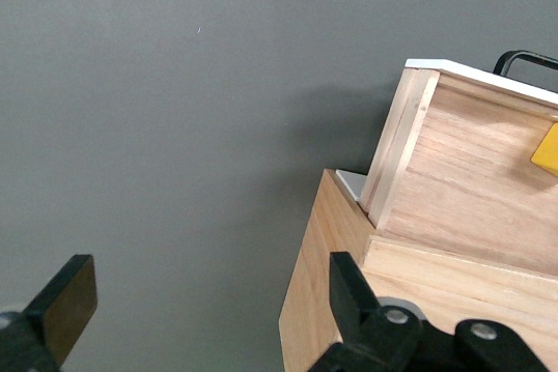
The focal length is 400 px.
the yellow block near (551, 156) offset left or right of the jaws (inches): right: 12.9
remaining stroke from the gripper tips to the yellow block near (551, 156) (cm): 24.4
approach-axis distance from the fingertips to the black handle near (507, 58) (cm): 22.6
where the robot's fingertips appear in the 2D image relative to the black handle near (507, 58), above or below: below
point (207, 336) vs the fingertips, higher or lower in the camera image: lower
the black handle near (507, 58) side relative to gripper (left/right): right
